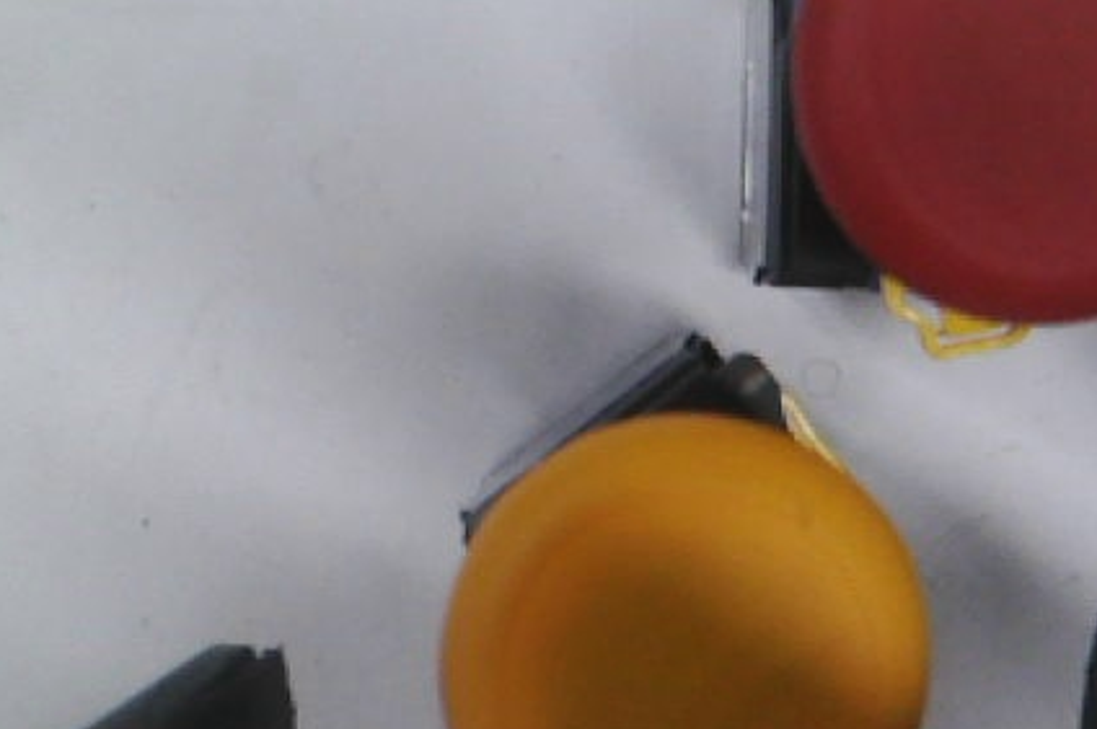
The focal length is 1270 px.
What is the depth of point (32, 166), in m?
0.161
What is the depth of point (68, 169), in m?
0.161
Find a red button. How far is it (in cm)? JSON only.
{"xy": [1049, 60], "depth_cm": 9.4}
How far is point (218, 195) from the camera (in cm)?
16.3
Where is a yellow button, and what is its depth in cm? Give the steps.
Position in the image: (686, 629)
Endpoints: (443, 660), (927, 660)
Size in pixels = 927 - 443 = 484 px
Physical size ≈ 3.8 cm
Depth = focal length · physical size / size in pixels = 1270 · 3.8 / 484 = 10.0 cm
